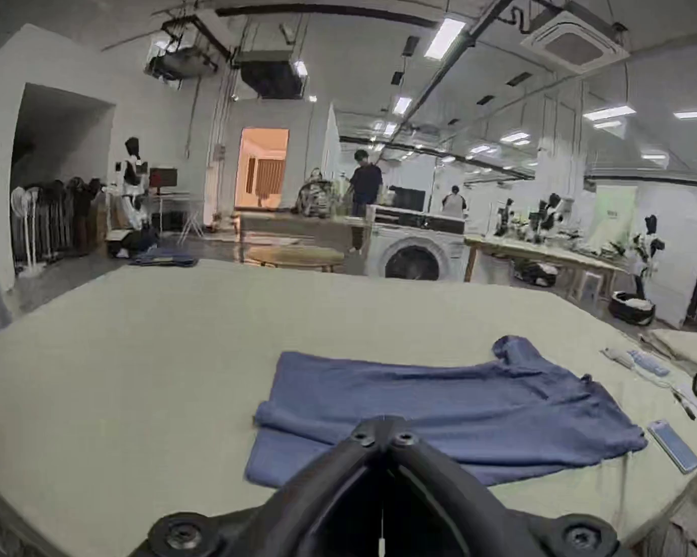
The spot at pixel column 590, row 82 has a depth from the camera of 4383 millimetres.
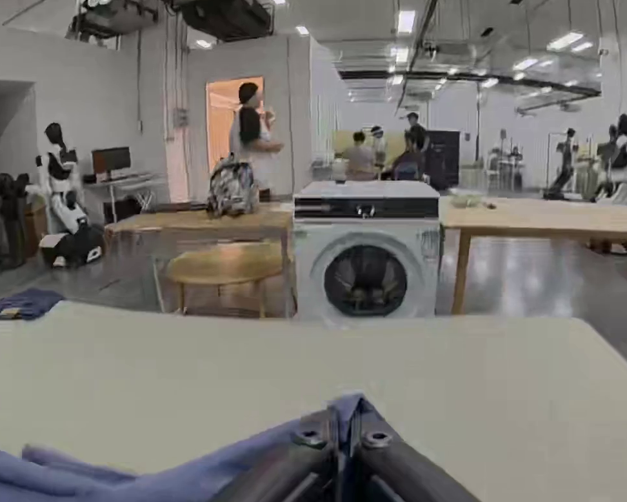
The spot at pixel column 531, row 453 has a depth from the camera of 468 millimetres.
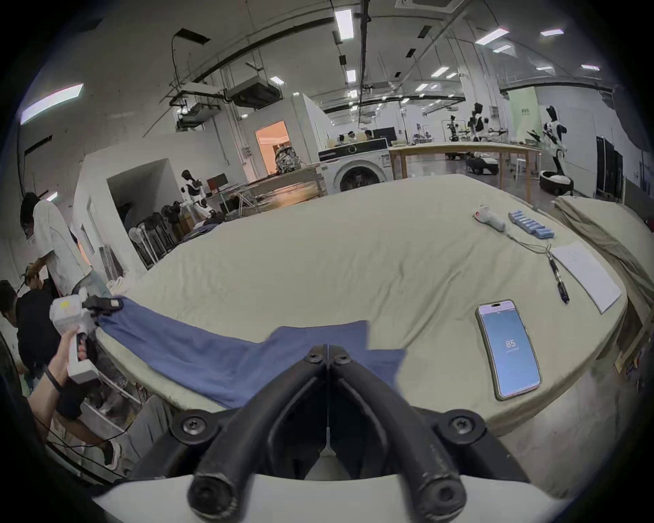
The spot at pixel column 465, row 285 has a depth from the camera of 289 millimetres.
